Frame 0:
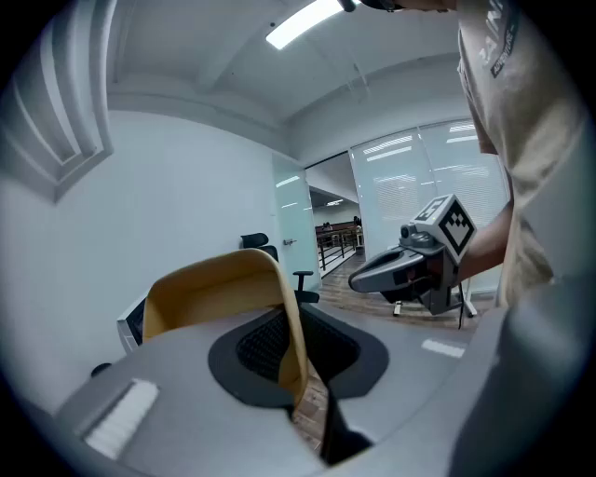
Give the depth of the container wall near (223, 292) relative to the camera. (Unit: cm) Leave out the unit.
14
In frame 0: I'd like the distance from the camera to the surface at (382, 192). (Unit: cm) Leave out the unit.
188
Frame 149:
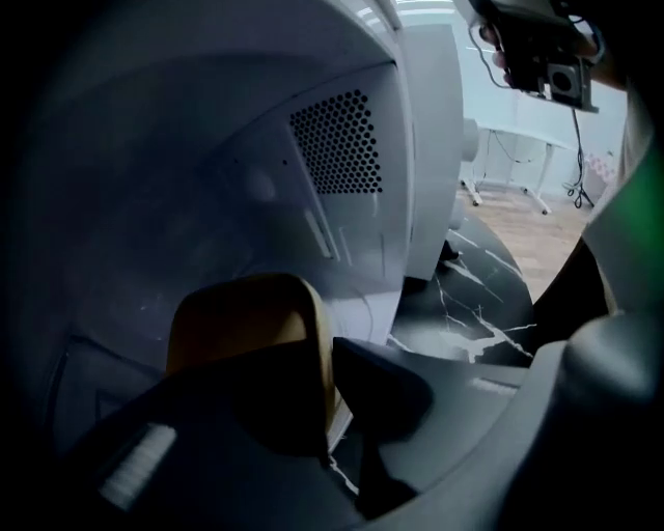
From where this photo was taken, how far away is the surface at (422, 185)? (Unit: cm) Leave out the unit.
10
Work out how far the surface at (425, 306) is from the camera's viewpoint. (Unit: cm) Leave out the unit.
17
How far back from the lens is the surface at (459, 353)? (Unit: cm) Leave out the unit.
13
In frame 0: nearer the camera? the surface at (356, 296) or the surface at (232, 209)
surface at (232, 209)
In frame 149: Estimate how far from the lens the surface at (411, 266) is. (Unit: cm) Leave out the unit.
17
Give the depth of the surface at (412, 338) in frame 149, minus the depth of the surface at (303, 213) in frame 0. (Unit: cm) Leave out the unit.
-226
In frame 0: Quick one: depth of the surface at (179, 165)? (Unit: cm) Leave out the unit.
101
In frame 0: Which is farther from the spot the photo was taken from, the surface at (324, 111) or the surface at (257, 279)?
surface at (324, 111)
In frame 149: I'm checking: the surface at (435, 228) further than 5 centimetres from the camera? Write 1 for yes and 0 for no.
1
